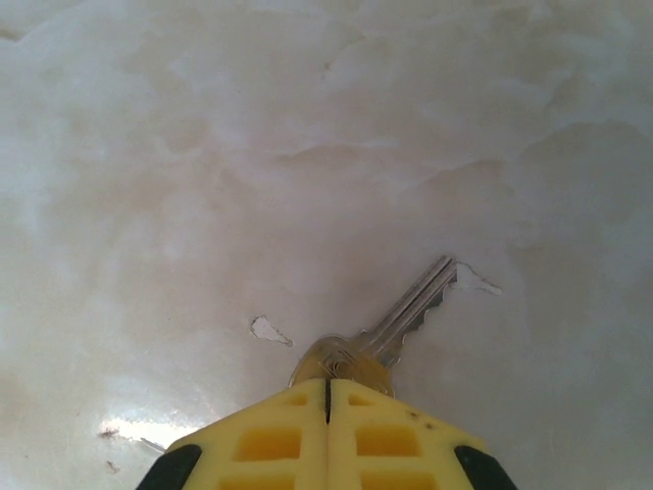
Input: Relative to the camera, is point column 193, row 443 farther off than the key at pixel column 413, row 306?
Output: no
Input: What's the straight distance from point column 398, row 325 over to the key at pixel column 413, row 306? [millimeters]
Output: 6 mm
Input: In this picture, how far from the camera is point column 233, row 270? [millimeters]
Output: 104 mm
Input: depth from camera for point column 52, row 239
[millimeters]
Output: 107 mm
